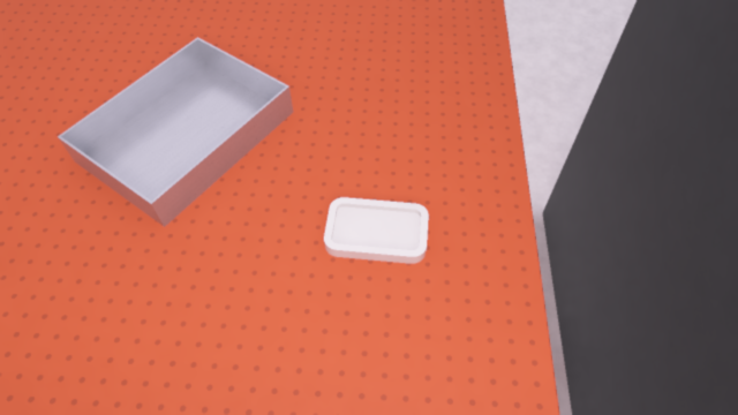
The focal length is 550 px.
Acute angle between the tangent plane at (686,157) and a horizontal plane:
90 deg
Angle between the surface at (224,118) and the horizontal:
0 deg
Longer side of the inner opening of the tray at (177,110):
24.6 centimeters
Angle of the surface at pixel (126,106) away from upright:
0 deg
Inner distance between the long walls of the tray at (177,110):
17.9 centimeters
